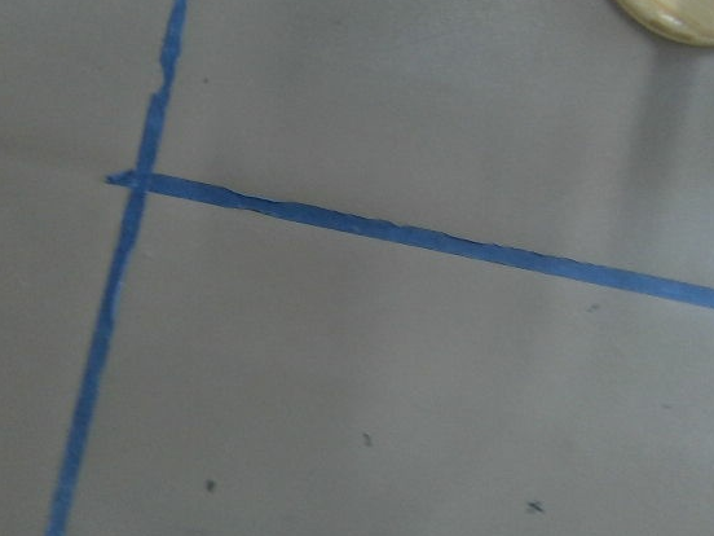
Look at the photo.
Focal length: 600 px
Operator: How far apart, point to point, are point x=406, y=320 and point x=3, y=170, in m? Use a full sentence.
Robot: Taking depth into account, point x=406, y=320 and point x=3, y=170 are 0.222 metres apart.
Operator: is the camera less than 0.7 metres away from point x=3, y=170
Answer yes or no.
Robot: yes
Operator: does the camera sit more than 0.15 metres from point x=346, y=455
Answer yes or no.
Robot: yes
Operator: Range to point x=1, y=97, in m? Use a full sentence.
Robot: The depth of point x=1, y=97 is 0.309 metres.
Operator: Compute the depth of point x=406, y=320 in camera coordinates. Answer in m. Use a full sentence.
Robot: Point x=406, y=320 has a depth from the camera of 0.311 metres.
